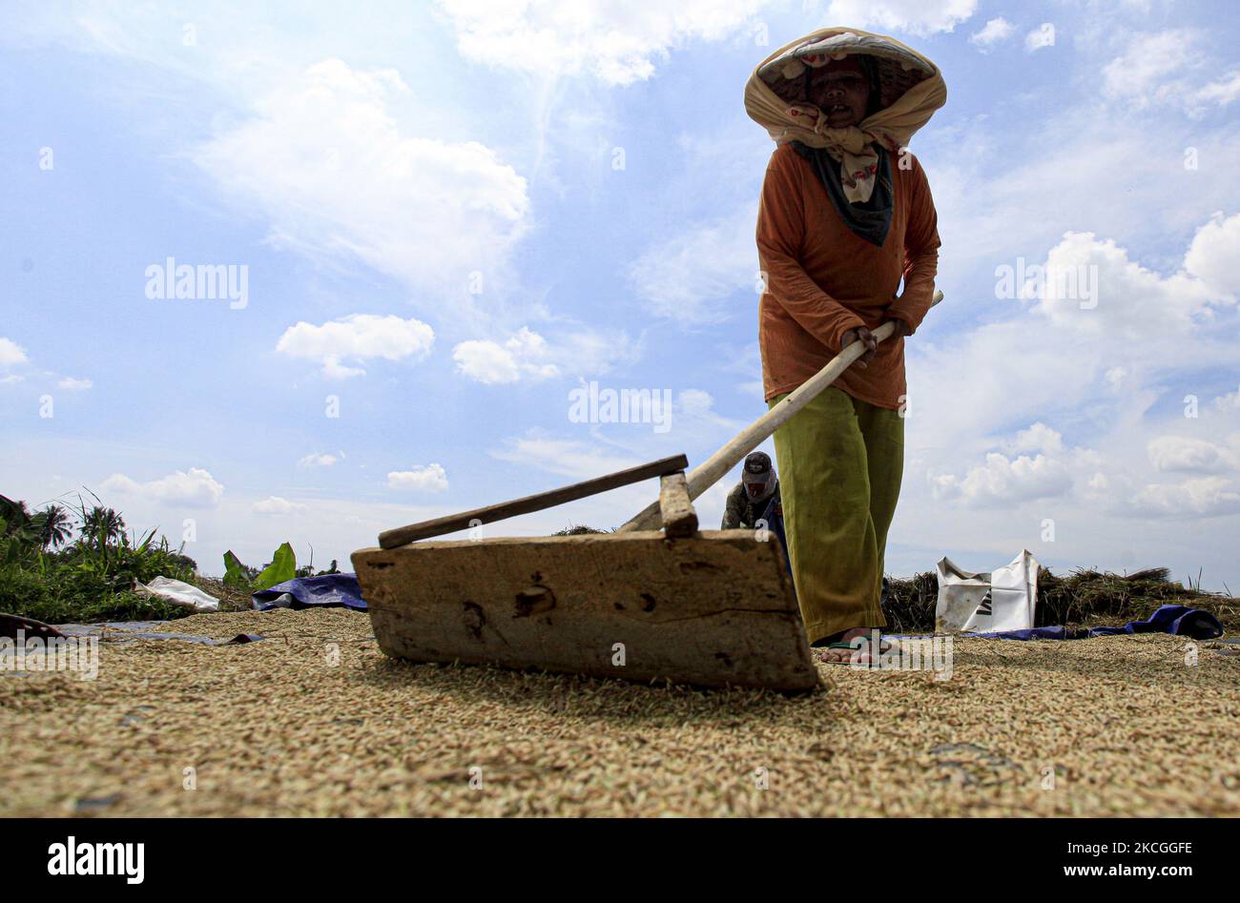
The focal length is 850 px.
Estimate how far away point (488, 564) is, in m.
1.539
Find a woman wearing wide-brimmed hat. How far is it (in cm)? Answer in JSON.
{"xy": [839, 301], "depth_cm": 235.5}
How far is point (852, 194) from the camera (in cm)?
232.9
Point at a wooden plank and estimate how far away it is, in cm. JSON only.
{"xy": [595, 605], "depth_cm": 149.1}
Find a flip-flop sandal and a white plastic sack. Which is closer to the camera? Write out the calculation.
Flip-flop sandal: pixel (854, 648), depth ≈ 202.9 cm
White plastic sack: pixel (987, 597), depth ≈ 394.9 cm
Depths: 202.9 < 394.9
Answer: flip-flop sandal
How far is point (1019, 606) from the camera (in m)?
3.872
